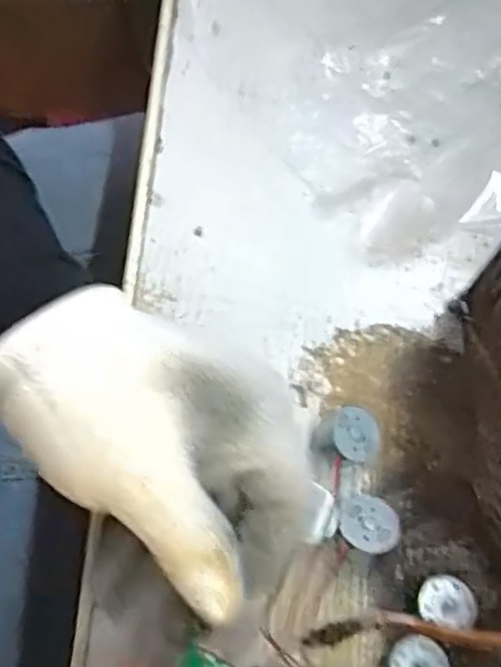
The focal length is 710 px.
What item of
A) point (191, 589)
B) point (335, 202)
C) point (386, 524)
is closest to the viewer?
point (191, 589)

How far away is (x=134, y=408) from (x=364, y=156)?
0.18 metres

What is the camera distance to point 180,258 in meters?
0.33

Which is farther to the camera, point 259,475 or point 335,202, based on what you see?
point 335,202

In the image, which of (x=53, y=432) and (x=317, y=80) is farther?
(x=317, y=80)

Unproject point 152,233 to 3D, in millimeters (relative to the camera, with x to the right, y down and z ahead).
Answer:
(-43, -46, 328)

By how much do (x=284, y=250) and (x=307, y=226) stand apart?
1.6 centimetres

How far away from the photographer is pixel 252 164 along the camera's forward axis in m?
0.34

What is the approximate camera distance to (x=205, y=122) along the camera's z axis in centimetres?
33.9

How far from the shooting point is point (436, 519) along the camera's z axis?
0.968ft

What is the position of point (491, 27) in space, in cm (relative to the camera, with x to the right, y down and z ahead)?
(12.4, -15.6, 35.5)

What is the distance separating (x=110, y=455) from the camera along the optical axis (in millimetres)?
216

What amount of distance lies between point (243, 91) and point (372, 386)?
154 millimetres

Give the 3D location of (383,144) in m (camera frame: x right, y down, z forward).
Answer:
(0.065, -0.091, 0.339)

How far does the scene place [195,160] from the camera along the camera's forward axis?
1.104 feet

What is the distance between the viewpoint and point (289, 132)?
34.1 centimetres

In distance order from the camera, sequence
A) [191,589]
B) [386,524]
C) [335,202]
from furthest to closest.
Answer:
[335,202] > [386,524] > [191,589]

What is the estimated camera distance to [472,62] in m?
0.35

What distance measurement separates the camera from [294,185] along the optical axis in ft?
1.10

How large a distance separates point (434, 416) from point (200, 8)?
0.757 ft

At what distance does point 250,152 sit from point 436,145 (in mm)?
90

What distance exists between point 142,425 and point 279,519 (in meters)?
0.06

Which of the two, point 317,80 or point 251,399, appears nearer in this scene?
point 251,399
